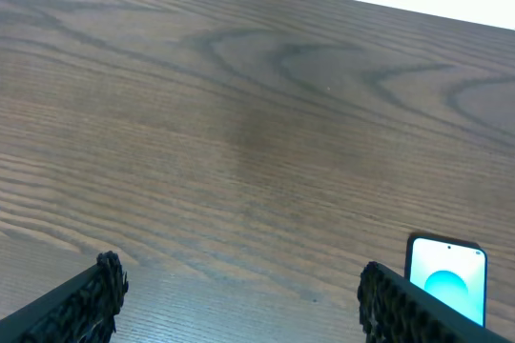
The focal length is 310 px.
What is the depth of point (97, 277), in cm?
8.6
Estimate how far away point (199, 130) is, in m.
0.34
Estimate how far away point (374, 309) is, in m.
0.09
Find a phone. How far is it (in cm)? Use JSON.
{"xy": [445, 263], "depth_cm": 30.0}
